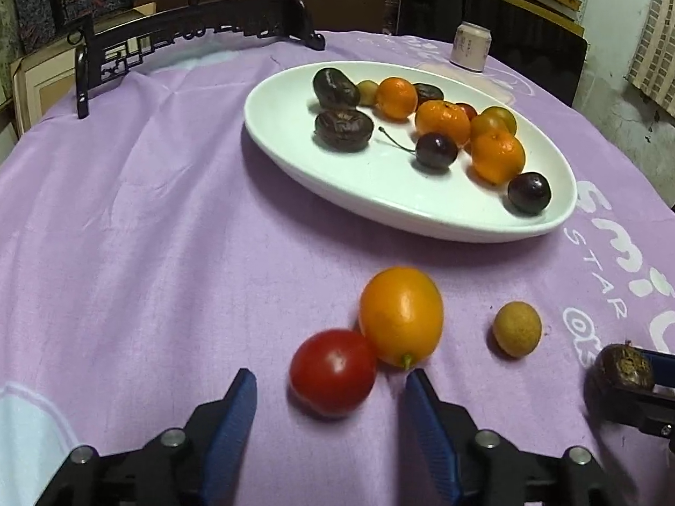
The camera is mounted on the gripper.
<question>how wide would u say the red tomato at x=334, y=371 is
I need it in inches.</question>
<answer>About 1.1 inches</answer>
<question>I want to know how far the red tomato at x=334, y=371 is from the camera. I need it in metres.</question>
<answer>About 0.106 metres</answer>
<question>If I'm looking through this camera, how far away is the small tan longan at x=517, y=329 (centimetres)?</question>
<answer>About 13.0 centimetres</answer>
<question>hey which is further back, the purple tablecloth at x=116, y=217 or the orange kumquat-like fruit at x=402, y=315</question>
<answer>The purple tablecloth</answer>
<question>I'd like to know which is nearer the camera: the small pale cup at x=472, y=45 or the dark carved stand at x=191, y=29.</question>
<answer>The dark carved stand</answer>
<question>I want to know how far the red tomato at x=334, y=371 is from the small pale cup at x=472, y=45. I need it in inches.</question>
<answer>About 23.5 inches</answer>
